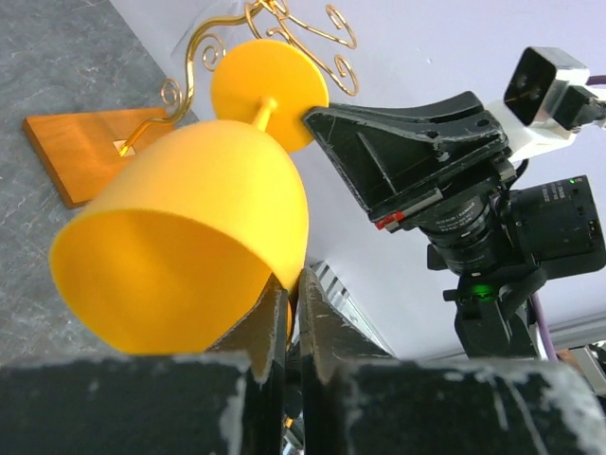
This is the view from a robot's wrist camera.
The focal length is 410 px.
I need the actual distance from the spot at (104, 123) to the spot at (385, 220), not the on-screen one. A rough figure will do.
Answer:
0.46 meters.
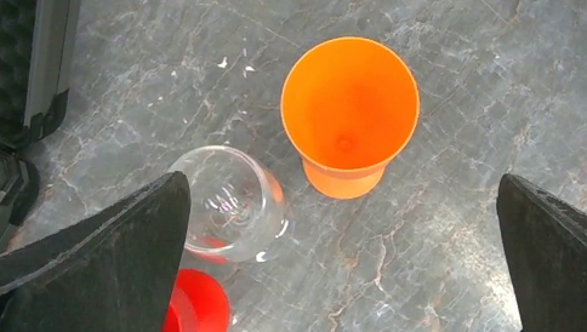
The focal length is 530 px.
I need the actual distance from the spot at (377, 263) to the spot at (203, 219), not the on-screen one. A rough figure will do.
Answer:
0.20 meters.
